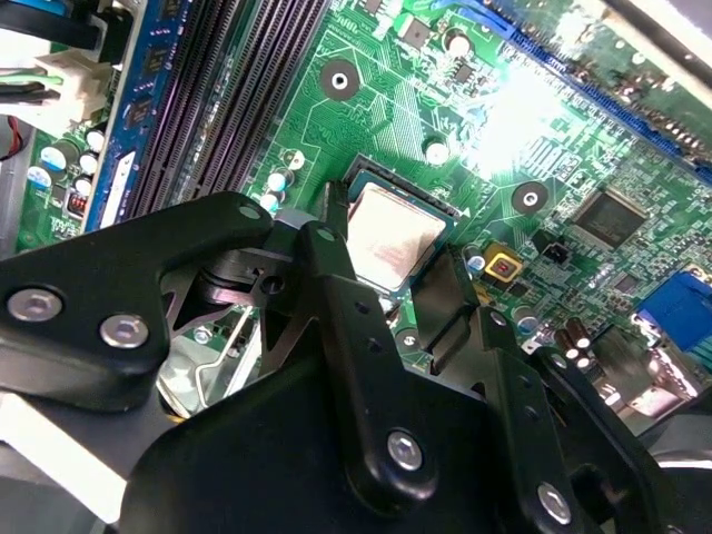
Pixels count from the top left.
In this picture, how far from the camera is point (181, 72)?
I'd say 12.9 cm.
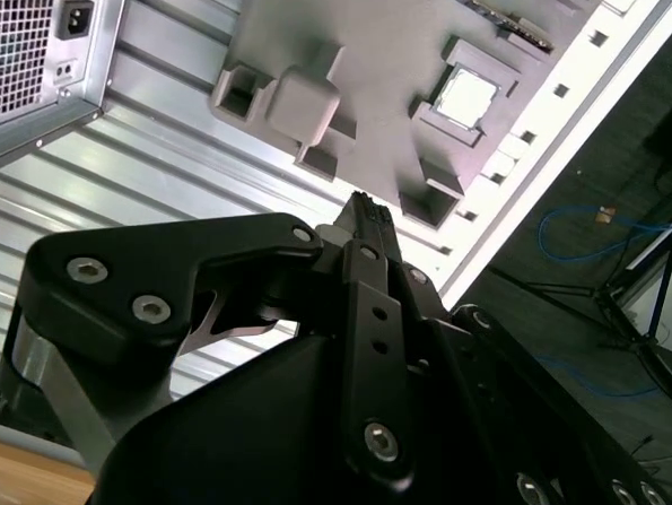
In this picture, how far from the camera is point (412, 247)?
I'd say 41.5 cm.
